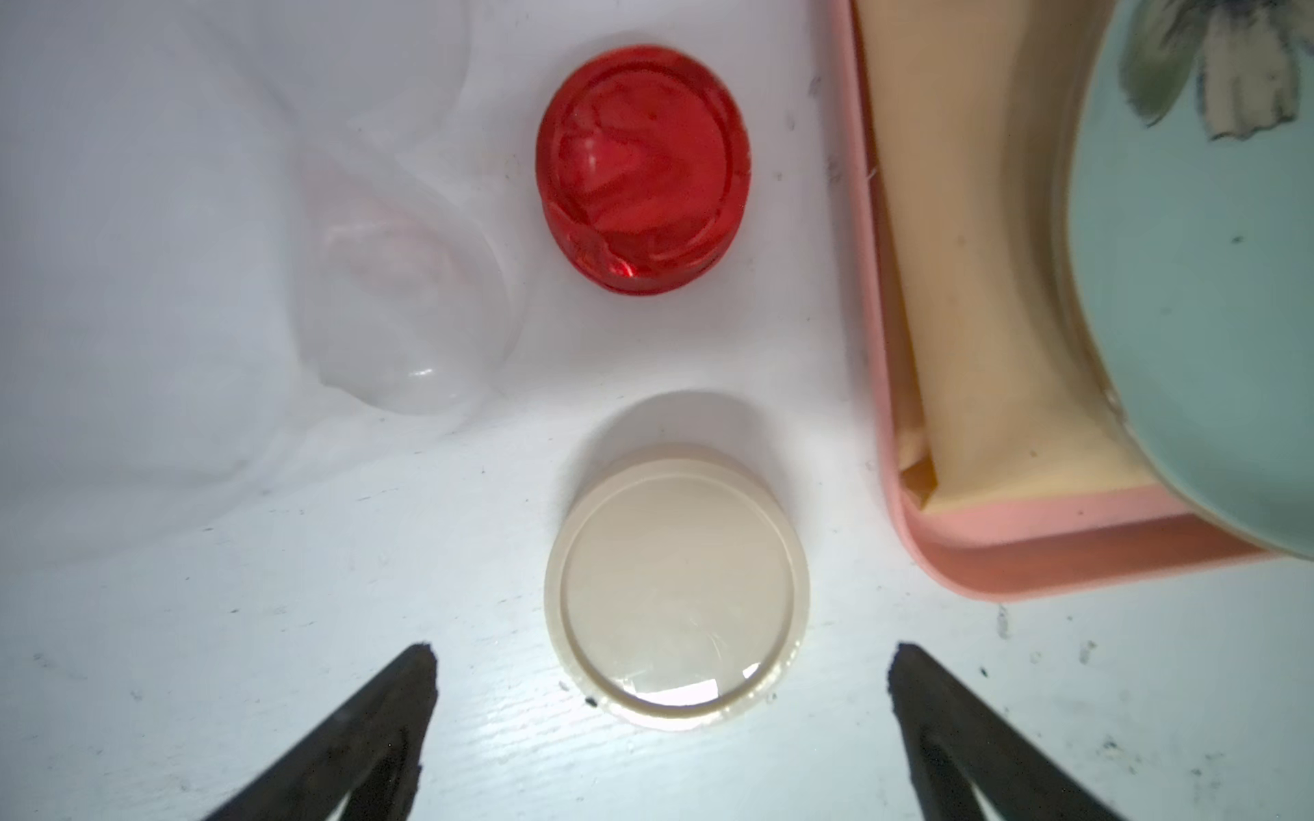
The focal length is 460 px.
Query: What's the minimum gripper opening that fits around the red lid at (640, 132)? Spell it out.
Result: Six centimetres
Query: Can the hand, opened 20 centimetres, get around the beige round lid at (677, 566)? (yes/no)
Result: Yes
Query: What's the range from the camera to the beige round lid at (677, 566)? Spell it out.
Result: Fourteen centimetres
